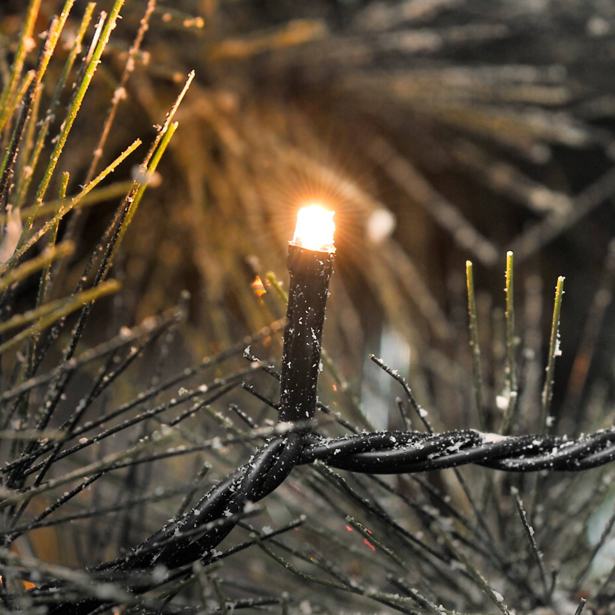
Q: What's the distance to the black bulb holder from the camera position?
A: approximately 11 centimeters
Q: How far away does point column 303, row 274 sit from the point where this was shot?
A: approximately 11 centimeters
Q: In this picture, how far from the camera is the glowing led bulb?
A: approximately 11 centimeters
Q: Give the depth of point column 428, row 441 relative to the camera.
A: approximately 11 centimeters
Q: What's the camera depth reading for point column 439, row 441?
A: approximately 11 centimeters
Q: Between the black bulb holder located at column 304, row 332 and point column 428, row 441, how far is it?
A: approximately 2 centimeters
